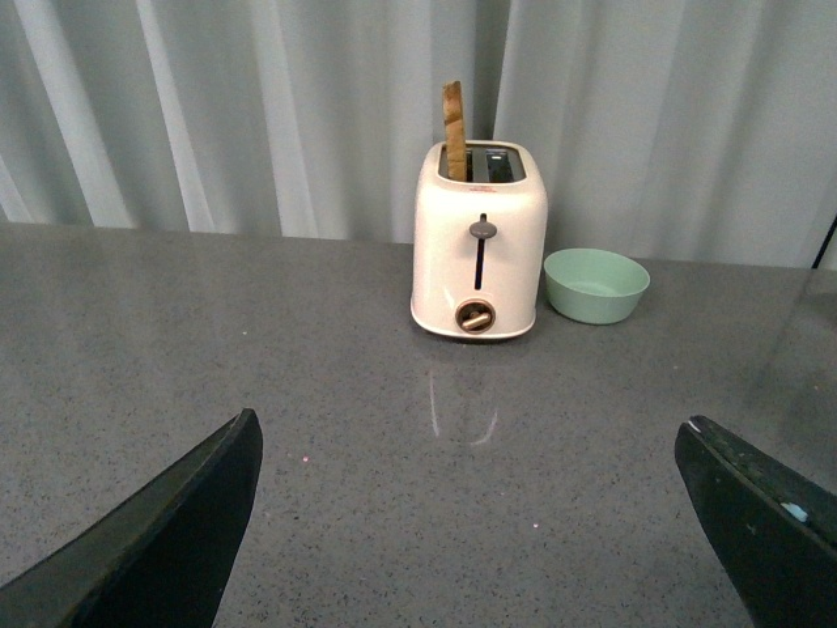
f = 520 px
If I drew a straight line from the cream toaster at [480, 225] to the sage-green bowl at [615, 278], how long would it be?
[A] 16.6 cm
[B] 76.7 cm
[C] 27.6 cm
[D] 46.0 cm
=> C
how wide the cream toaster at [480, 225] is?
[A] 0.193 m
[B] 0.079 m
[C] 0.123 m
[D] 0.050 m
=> C
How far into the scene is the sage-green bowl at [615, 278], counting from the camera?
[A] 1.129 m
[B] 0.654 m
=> B
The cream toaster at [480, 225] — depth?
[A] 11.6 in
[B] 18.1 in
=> B
